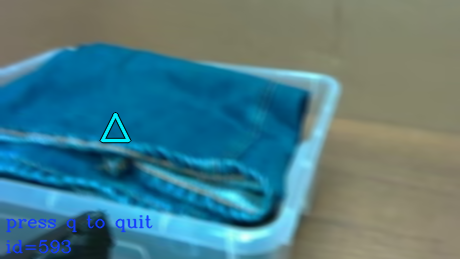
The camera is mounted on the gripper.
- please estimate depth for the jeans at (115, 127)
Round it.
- 13 inches
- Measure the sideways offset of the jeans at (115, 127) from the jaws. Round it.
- Left: 6 inches
